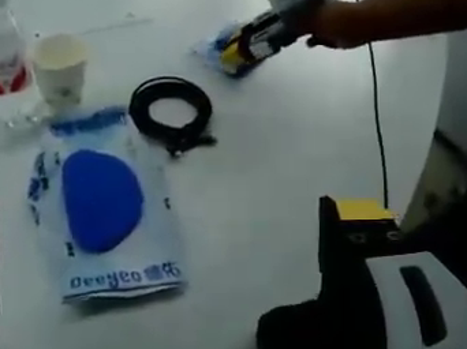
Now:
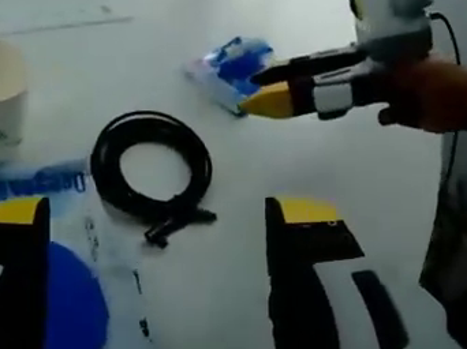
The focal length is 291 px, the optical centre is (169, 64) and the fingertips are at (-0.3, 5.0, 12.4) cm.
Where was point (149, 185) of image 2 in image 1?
[168, 119]
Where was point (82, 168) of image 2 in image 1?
[124, 110]
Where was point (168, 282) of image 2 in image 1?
[184, 180]
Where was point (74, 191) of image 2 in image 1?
[119, 125]
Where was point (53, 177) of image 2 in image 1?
[105, 116]
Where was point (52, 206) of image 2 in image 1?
[105, 134]
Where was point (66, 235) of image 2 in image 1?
[114, 149]
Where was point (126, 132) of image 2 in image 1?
[151, 91]
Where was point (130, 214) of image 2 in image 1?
[157, 139]
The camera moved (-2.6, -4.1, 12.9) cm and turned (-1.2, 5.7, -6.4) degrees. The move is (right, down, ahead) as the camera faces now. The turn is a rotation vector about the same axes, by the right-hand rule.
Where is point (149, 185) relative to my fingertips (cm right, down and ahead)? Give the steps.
Same point in image 1: (168, 119)
Lens distortion: too large to triangulate
Estimated depth ≈ 23.6 cm
Right of the camera ≈ -1.7 cm
Down from the camera ≈ 10.5 cm
Offset = (right, down, depth) - fingertips = (-1.7, 10.5, 23.6) - (-0.3, 5.0, 12.4) = (-1.4, 5.5, 11.2) cm
Would the fingertips close on that exact spot? no
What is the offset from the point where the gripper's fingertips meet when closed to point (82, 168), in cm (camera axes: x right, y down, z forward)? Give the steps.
Same point in image 1: (124, 110)
Lens distortion: too large to triangulate
Estimated depth ≈ 20.8 cm
Right of the camera ≈ -6.7 cm
Down from the camera ≈ 8.1 cm
Offset = (right, down, depth) - fingertips = (-6.7, 8.1, 20.8) - (-0.3, 5.0, 12.4) = (-6.4, 3.1, 8.4) cm
Would the fingertips close on that exact spot? no
